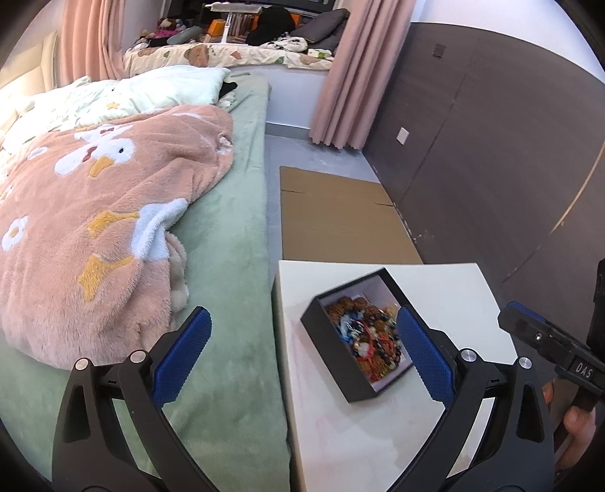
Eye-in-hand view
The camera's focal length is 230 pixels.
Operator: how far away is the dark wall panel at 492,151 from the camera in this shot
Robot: 64.6 centimetres.
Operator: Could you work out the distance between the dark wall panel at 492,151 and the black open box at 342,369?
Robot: 97.4 centimetres.
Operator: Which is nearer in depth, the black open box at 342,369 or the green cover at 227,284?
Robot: The black open box.
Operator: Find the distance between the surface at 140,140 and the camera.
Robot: 28.8 centimetres.
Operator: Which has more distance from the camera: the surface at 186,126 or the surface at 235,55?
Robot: The surface at 235,55.
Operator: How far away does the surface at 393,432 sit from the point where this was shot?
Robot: 18.6 centimetres.
